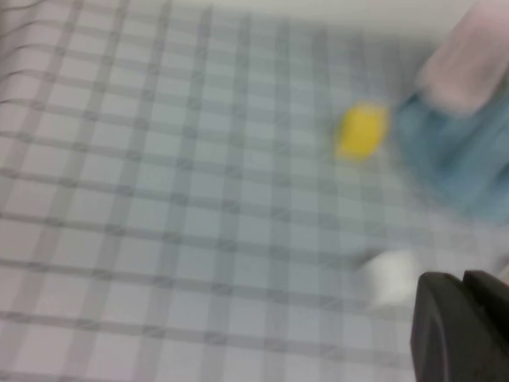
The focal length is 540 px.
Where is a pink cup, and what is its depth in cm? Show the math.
Position in the image: (474, 64)
Opposite edges: (451, 31), (504, 75)
Size in pixels = √((504 - 451)² + (75 - 31)²) = 69 px
Real size ≈ 7.1 cm
Depth = focal length × real size / size in pixels = 540 × 7.1 / 69 = 55.6 cm
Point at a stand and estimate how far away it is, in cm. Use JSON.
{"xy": [474, 166], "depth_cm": 64.4}
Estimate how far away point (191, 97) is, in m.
0.646
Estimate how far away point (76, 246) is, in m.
0.485
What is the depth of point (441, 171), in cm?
65.1
